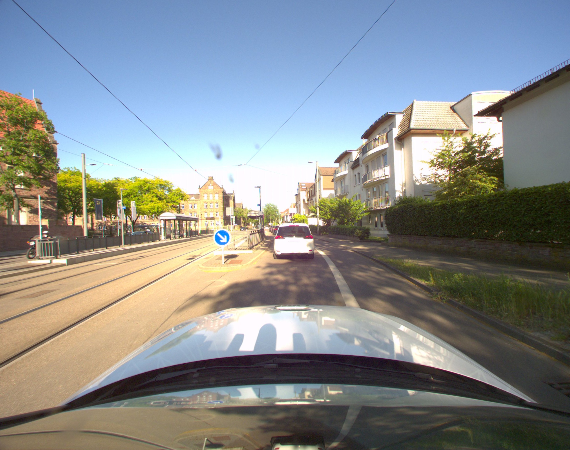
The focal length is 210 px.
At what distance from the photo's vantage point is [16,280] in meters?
7.14

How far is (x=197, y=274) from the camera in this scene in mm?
7045

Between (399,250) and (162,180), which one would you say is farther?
(162,180)

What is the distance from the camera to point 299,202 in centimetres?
6236

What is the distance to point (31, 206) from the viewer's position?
78.8 feet

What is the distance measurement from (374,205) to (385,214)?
10302 mm

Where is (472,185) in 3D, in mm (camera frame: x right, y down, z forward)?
(9448, -1939, 10994)

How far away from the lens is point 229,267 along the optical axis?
7670mm

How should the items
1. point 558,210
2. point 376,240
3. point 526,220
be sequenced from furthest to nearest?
point 376,240, point 526,220, point 558,210

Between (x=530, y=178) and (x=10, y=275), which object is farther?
(x=530, y=178)

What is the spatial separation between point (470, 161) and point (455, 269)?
1042 cm

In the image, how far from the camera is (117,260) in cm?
1137

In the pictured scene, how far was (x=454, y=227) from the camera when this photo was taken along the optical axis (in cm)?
831

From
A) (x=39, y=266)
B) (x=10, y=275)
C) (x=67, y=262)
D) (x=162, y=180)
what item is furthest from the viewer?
(x=162, y=180)

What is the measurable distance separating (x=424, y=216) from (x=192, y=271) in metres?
10.0

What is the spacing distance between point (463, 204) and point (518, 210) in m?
1.82

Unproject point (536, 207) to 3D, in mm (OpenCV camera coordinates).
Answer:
(6980, -455, 6007)

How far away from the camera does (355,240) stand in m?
17.4

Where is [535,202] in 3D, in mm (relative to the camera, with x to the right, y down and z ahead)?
(6688, -558, 5782)

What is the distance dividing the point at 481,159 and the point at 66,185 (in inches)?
2450

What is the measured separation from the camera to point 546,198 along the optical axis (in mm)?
5547

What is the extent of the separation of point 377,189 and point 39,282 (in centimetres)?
2316

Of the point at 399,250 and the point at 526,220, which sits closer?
the point at 526,220
